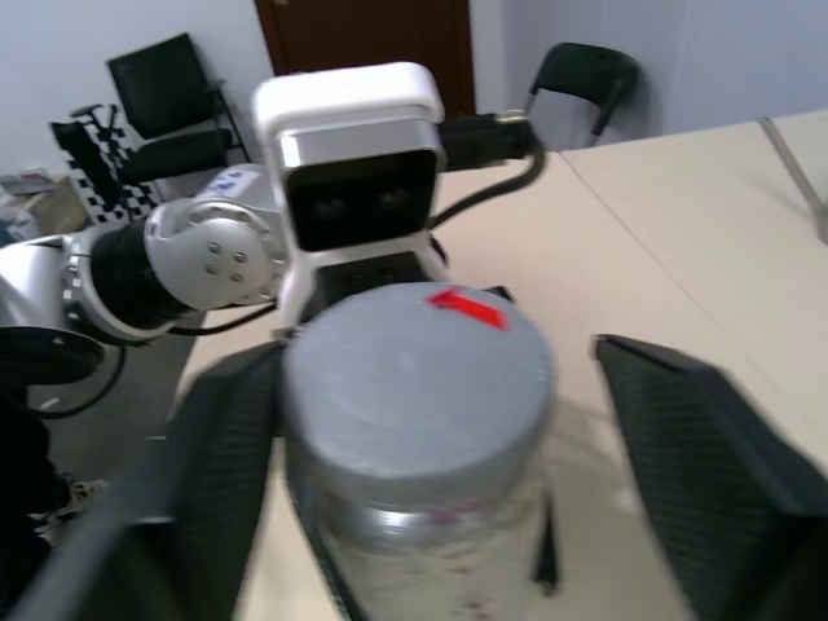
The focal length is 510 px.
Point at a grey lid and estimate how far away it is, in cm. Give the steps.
Location: (418, 404)
Edges: (286, 395), (550, 395)
Apparent size = 550 - 286 = 264 px
Real size ≈ 4.4 cm
Distance from the camera = focal length · real size / apparent size = 510 · 4.4 / 264 = 8.5 cm
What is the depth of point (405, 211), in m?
0.149
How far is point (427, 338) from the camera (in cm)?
9.2
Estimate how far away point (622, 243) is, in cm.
46.1
